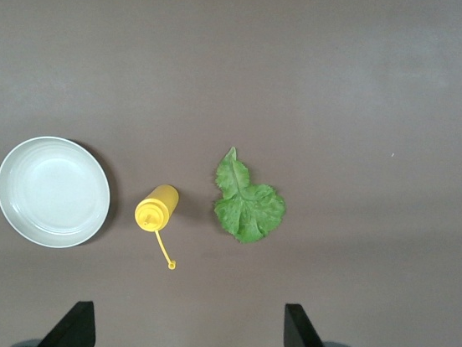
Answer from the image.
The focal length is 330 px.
How far does the camera sit from the green lettuce leaf at [249, 210]? -> 57.5 centimeters.
How far must I translate sideways so my jaws align with the yellow squeeze bottle at [155, 210]? -> 6.5 centimeters to the left.
After going 17 centimeters forward, am I still short of the yellow squeeze bottle at [155, 210]? -> Yes.
Operator question: is the green lettuce leaf at [249, 210] to the gripper's left in this view? -> No.
